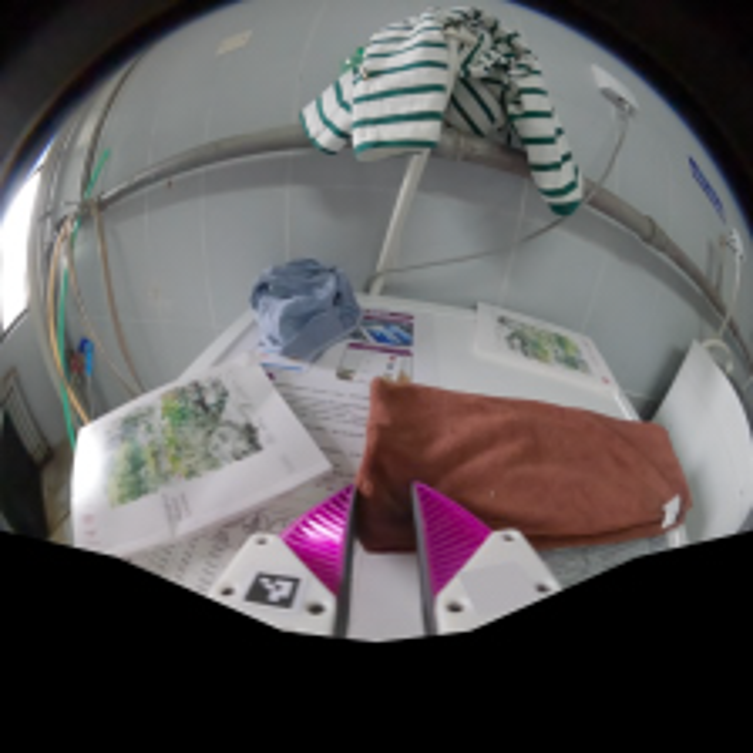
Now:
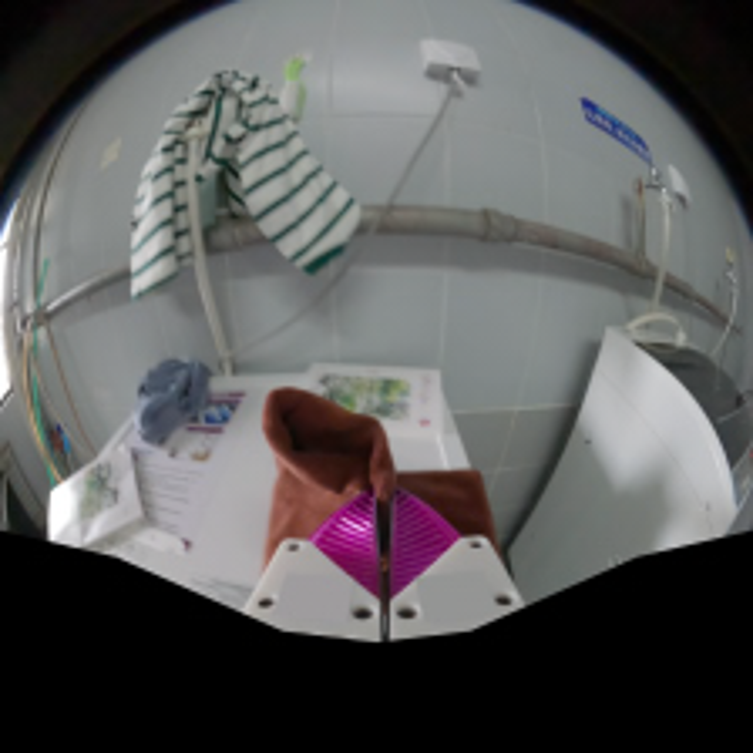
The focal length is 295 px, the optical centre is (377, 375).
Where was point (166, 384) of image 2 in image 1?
[307, 287]
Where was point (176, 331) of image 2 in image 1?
[309, 232]
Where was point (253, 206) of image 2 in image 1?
[531, 130]
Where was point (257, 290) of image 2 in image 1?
[437, 210]
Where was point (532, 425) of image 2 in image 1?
hidden
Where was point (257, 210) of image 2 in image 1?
[533, 135]
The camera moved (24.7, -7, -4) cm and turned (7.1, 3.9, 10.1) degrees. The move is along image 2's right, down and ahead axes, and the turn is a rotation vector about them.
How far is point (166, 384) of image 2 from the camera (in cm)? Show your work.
In image 1: (307, 287)
Lens distortion: too large to triangulate
Depth ≈ 44.0 cm
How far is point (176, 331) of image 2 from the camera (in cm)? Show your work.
In image 1: (309, 232)
Lens distortion: too large to triangulate
Depth ≈ 52.7 cm
